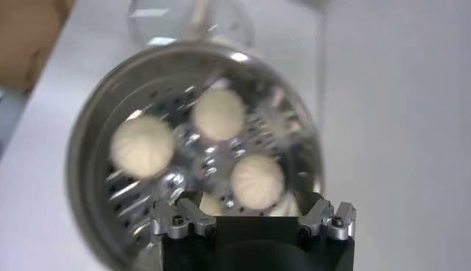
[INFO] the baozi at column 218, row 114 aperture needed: 0.07 m
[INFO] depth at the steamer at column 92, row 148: 0.27 m
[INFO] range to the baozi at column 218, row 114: 0.33 m
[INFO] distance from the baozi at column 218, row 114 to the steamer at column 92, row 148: 0.16 m
